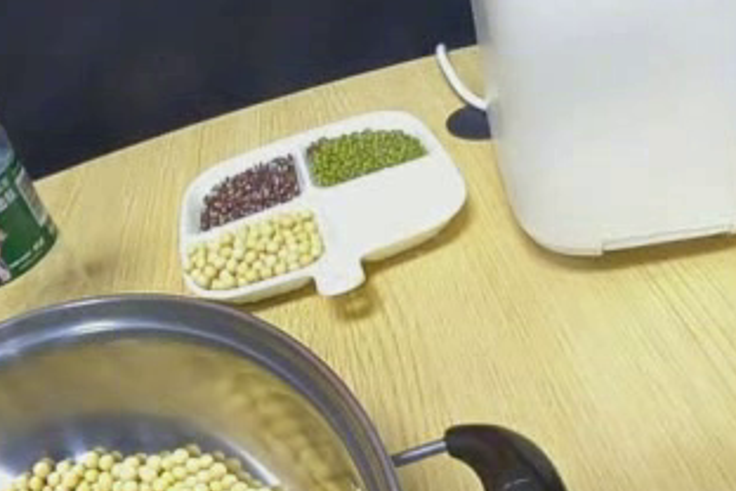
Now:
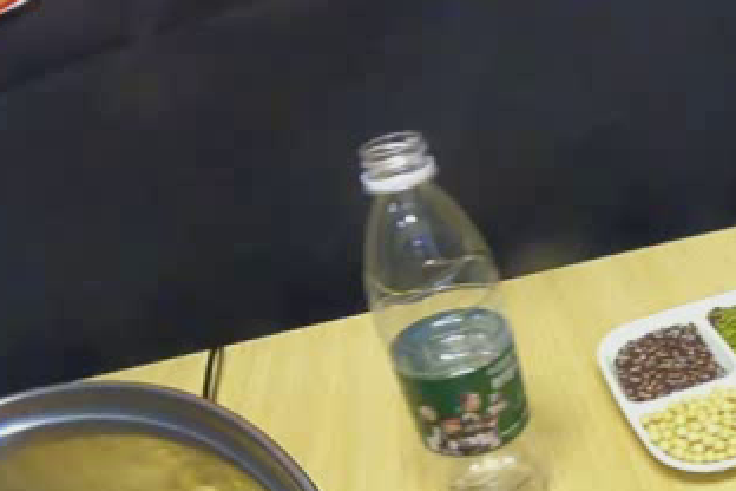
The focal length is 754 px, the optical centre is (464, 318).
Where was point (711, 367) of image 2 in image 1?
[288, 195]
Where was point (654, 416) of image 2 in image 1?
[200, 246]
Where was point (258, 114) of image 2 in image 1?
out of view
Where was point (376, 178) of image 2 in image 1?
out of view
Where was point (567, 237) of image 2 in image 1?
[232, 98]
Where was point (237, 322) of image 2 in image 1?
out of view
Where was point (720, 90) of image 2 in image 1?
out of view
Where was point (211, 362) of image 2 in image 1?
out of view
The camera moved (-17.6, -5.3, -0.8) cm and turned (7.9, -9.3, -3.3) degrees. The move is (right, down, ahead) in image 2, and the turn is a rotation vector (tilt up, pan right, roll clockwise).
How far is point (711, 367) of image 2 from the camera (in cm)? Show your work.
Match in image 1: (288, 195)
Lens distortion: too large to triangulate
Estimated depth ≈ 42.5 cm
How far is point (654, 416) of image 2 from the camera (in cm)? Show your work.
Match in image 1: (200, 246)
Lens distortion: too large to triangulate
Estimated depth ≈ 39.5 cm
